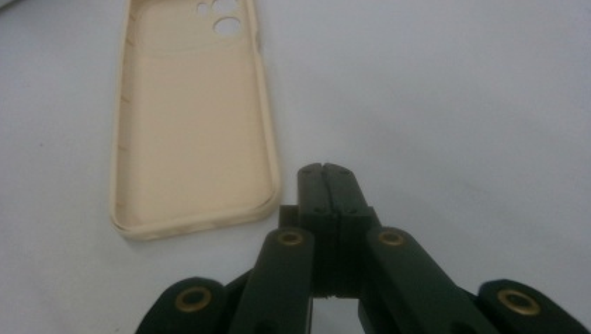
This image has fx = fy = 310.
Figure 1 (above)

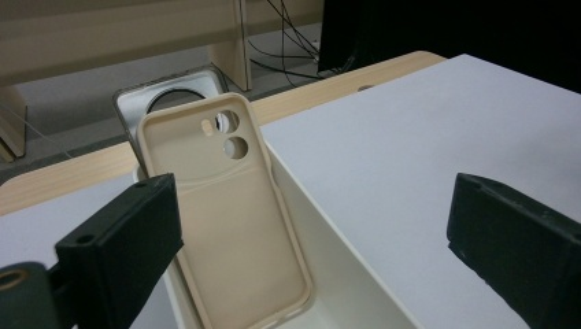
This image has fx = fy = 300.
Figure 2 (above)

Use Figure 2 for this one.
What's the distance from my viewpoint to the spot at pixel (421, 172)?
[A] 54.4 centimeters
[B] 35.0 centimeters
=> [B] 35.0 centimeters
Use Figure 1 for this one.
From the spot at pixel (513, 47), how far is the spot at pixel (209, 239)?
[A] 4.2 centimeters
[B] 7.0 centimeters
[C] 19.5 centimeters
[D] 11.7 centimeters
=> [C] 19.5 centimeters
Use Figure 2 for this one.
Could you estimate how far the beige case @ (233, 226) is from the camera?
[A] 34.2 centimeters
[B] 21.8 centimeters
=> [B] 21.8 centimeters
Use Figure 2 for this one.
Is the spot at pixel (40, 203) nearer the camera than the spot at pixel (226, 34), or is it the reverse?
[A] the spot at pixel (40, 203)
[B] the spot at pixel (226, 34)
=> [A] the spot at pixel (40, 203)
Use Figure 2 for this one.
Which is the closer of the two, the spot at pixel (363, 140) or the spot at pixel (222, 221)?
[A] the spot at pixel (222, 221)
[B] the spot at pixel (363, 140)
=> [A] the spot at pixel (222, 221)
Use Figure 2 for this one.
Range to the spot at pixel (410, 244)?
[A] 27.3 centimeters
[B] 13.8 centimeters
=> [A] 27.3 centimeters
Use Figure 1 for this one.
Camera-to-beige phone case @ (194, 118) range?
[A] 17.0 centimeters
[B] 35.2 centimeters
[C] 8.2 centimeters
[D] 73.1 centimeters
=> [A] 17.0 centimeters
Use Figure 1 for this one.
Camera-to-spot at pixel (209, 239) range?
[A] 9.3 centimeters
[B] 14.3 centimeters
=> [B] 14.3 centimeters
